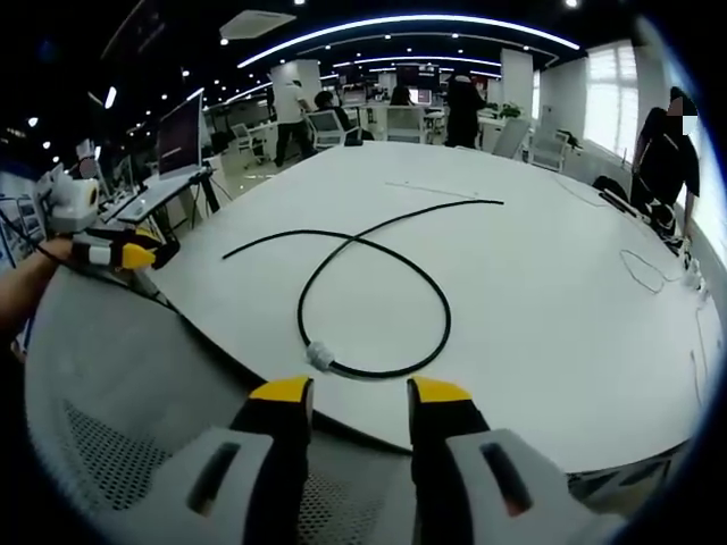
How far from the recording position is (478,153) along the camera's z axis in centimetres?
90.8

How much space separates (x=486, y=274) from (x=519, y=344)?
132 mm

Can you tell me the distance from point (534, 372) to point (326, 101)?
309.4 cm

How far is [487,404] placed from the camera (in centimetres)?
19.9

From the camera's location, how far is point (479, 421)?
6.7 centimetres

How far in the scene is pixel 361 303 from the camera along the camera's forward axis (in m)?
0.32

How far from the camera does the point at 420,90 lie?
248.5 centimetres

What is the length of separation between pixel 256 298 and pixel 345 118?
9.457 ft

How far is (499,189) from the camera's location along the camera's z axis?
0.59 metres

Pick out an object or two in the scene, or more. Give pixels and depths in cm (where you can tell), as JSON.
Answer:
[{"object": "gland", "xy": [322, 358], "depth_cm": 25.4}, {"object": "cable", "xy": [353, 240]}]

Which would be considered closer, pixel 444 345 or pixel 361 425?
pixel 361 425

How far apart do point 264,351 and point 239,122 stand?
6204 mm

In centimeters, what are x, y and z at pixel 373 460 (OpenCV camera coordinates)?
(0.9, 17.4, 17.4)

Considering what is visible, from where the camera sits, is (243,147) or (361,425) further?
(243,147)

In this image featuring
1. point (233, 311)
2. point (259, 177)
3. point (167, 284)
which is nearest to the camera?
point (233, 311)

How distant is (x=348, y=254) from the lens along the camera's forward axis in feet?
1.33

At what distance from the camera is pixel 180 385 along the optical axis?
227 mm

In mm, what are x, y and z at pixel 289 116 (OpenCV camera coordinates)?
(-1139, -2416, 2952)
